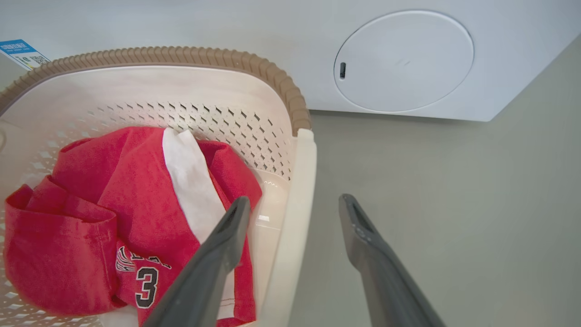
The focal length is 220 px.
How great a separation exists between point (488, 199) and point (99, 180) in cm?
39.3

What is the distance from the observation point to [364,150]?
0.260m

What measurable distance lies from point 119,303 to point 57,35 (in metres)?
0.261

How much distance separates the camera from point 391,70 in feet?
0.518

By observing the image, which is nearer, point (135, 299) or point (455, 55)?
point (455, 55)

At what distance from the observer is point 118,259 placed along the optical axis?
7.52 inches

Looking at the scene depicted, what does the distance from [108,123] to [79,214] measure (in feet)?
0.295

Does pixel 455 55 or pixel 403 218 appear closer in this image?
pixel 455 55

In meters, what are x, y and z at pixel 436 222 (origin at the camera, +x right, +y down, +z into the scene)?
(0.149, 0.060, 0.223)

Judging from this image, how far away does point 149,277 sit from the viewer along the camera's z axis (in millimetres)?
192

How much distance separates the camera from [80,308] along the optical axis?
184 millimetres

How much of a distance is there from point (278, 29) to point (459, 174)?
0.760ft

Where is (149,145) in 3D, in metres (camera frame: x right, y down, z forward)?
(-0.132, -0.017, 0.206)

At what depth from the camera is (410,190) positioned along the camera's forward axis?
0.239 metres

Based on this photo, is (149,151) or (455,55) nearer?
(455,55)

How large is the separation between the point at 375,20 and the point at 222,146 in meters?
0.149

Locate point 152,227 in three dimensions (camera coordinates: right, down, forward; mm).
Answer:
(-122, 57, 194)

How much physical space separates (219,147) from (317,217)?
0.414ft

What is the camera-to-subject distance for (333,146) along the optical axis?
0.268 m

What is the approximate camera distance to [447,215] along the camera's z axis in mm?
224

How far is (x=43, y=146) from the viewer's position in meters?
0.202
